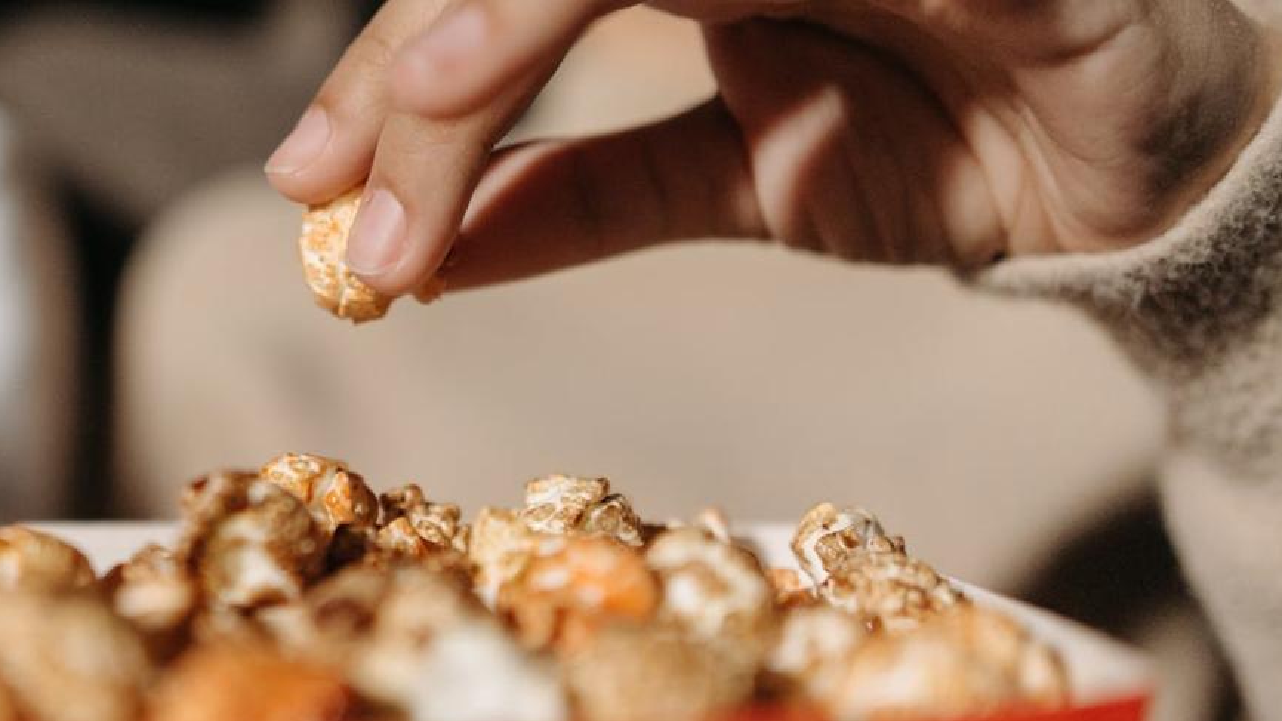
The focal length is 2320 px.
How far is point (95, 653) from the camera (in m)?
0.261
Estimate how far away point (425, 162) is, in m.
0.372
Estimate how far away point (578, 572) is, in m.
0.294
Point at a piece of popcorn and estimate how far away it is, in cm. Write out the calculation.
Location: (943, 672)
Edge pixels: (820, 689), (1057, 661)
Apparent size = √((1057 − 820)² + (689 − 661)²) = 239 px
Real size ≈ 2.8 cm
Depth = focal length × real size ÷ apparent size = 2320 × 2.8 ÷ 239 = 27.2 cm
